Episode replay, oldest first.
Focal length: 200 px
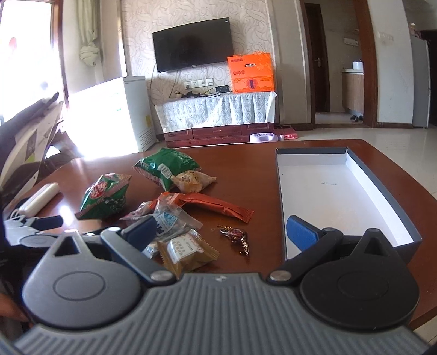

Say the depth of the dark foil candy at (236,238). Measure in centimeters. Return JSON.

{"result_cm": 25.6}

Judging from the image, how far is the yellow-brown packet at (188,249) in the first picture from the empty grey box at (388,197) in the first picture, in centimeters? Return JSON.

{"result_cm": 29.5}

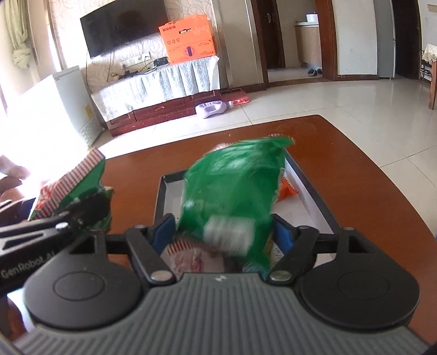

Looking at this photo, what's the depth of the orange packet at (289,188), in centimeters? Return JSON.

{"result_cm": 23.4}

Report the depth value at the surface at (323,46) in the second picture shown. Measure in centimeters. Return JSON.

{"result_cm": 211.8}

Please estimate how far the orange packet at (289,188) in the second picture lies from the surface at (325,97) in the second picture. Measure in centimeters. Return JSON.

{"result_cm": 193.6}

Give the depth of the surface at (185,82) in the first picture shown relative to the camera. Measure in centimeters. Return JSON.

{"result_cm": 234.6}

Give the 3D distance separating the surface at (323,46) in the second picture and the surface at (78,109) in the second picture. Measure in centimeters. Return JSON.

{"result_cm": 305.1}

